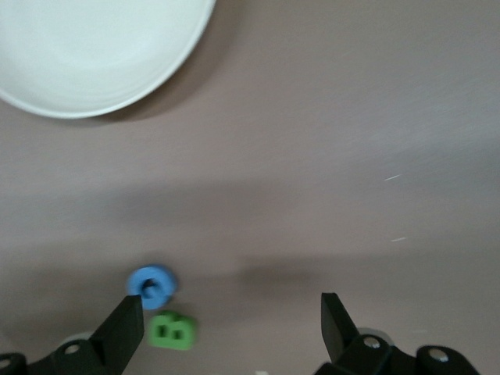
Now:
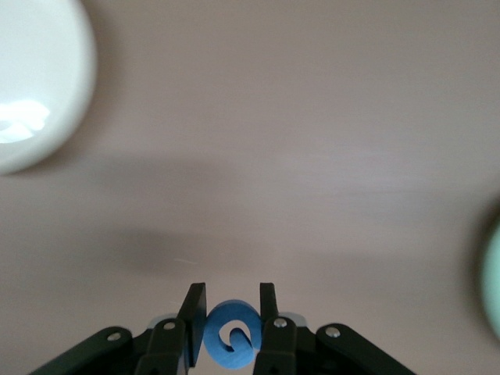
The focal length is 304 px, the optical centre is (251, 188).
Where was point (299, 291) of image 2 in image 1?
out of view
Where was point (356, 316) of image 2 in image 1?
out of view
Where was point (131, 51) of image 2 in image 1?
out of view
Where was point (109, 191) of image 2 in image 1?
[273, 108]
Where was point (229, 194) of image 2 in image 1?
[441, 69]
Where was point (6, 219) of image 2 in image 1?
[155, 176]
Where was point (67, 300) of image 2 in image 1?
[249, 264]
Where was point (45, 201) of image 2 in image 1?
[195, 141]
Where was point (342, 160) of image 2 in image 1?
out of view
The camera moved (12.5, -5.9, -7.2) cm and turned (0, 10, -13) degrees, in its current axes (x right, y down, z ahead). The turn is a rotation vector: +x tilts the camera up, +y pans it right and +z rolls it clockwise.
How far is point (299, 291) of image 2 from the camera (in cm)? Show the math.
In image 1: out of view, so can't triangulate
Estimated depth: about 29.8 cm
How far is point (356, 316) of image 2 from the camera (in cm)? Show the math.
In image 1: out of view, so can't triangulate
Estimated depth: about 30.2 cm
